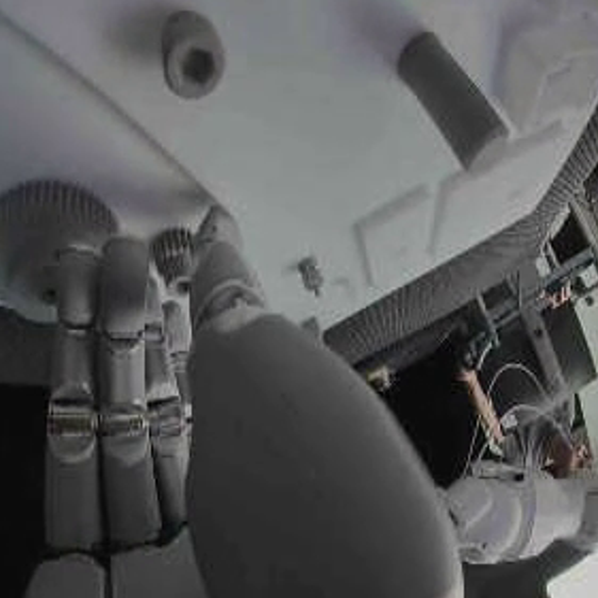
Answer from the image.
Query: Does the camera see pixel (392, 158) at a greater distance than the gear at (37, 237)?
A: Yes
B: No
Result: A
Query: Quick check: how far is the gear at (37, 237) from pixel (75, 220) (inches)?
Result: 0.6 inches
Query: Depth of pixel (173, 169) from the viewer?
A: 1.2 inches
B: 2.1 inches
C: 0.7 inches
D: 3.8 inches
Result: D
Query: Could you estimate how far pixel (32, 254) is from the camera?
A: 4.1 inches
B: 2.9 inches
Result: B
